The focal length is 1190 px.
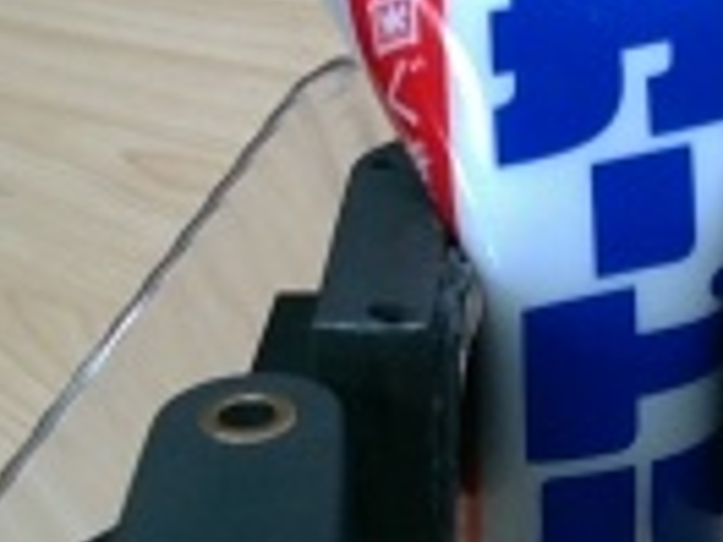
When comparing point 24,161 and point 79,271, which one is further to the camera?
point 24,161

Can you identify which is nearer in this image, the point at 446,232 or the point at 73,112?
the point at 446,232

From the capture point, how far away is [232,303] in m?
0.29

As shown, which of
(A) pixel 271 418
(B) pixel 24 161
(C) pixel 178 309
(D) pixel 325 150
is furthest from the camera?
(B) pixel 24 161

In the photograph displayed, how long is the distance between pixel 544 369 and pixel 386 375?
1.5 cm

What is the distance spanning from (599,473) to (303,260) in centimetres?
20.9

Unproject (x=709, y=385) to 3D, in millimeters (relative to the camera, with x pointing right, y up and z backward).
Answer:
(26, -9, -88)

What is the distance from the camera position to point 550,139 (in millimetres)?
82

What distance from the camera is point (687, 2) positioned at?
0.08 m

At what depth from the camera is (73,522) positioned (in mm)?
256

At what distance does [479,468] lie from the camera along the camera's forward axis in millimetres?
90

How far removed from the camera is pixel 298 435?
71mm

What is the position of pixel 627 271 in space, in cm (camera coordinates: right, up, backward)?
(1.9, 0.0, -8.4)

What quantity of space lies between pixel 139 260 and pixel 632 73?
0.24 m

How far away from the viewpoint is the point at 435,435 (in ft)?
0.26

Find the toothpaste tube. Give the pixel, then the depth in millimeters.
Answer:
(610, 13), 79 millimeters

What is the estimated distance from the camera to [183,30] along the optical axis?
39.0cm
